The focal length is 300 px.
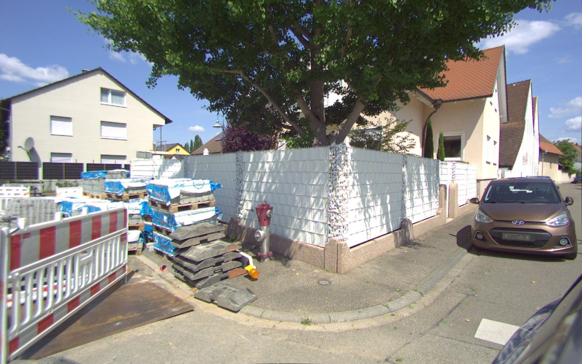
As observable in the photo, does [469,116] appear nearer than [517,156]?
Yes

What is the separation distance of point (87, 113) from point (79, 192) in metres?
17.5

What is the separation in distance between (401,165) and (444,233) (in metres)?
2.40

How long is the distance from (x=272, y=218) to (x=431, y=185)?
16.9ft

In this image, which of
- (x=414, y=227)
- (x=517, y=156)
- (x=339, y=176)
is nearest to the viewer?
(x=339, y=176)

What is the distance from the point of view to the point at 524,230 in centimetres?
558

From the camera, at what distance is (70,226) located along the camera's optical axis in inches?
118

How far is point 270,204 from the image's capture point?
19.9ft

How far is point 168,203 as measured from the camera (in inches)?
195

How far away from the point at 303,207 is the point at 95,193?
673 cm

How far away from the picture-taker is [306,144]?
6.26 m

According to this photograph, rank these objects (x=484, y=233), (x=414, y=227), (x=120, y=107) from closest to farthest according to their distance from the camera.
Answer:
(x=484, y=233), (x=414, y=227), (x=120, y=107)

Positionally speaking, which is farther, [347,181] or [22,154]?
[22,154]

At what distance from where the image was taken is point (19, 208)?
6.98m

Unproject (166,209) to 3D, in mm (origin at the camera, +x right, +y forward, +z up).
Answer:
(-2029, 5083, -509)

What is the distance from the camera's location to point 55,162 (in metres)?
20.4

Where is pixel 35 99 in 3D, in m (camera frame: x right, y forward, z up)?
(-18.81, 22.52, 5.65)

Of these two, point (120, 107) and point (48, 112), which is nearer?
point (48, 112)

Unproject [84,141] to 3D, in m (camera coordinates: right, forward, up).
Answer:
(-16.60, 24.66, 2.95)

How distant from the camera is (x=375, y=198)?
573 cm

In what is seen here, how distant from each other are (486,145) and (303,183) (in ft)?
45.2

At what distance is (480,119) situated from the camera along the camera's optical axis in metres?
14.6

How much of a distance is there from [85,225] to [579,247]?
8.89 meters
